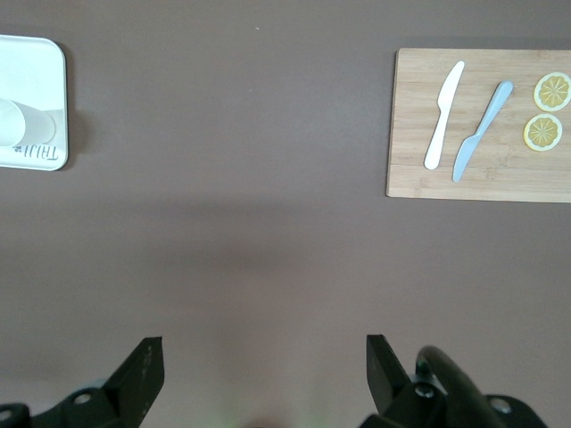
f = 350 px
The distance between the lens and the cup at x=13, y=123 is 22 in.
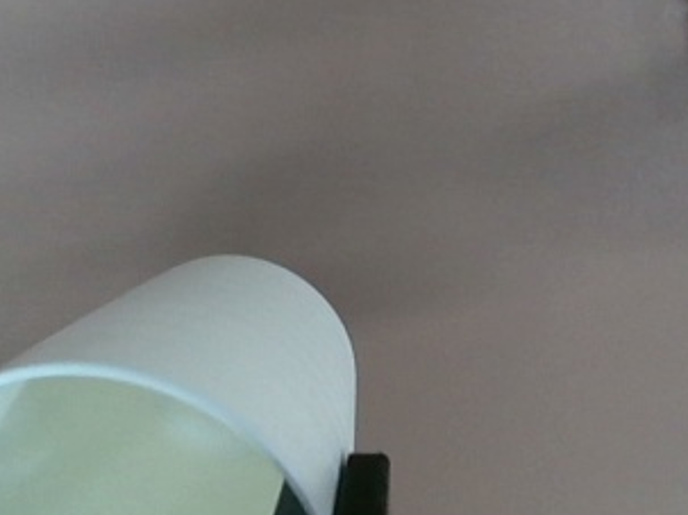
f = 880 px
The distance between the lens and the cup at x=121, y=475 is 8 in.
